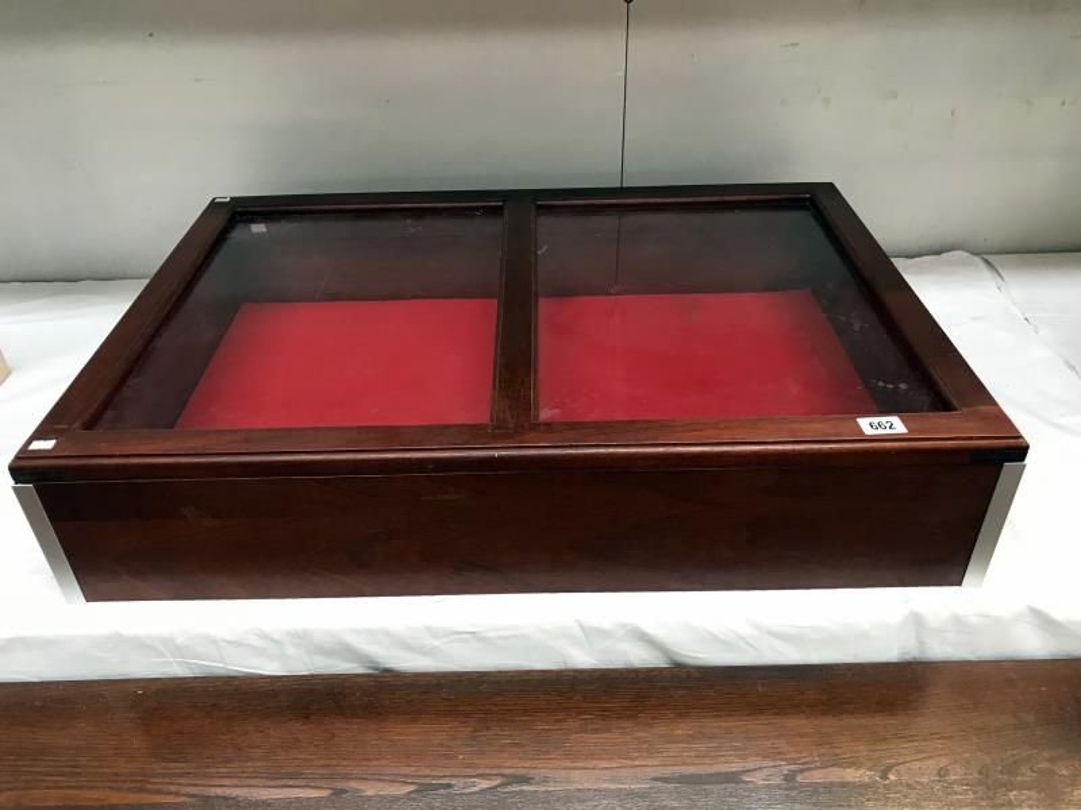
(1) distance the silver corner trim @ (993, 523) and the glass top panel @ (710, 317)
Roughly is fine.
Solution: around 13 inches
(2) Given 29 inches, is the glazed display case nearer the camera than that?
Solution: no
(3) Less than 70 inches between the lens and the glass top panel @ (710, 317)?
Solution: yes
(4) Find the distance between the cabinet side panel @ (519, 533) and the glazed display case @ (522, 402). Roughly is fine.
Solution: around 4 inches
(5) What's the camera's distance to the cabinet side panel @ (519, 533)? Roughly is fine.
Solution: around 38 inches
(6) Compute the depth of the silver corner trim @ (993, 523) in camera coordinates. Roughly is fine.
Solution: around 38 inches
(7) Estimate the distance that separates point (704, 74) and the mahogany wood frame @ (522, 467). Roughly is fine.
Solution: around 24 inches
